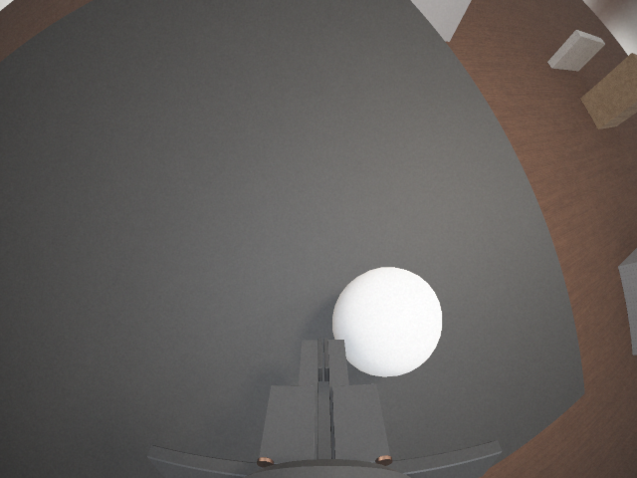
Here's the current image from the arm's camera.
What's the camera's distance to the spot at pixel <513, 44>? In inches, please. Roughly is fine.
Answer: 53
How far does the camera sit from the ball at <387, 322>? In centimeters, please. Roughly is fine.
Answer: 14
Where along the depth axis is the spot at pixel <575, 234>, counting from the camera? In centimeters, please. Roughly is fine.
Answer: 107
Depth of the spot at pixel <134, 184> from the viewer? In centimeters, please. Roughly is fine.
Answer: 22
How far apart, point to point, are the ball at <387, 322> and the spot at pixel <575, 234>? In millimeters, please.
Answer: 1523
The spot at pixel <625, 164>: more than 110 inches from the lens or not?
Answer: no
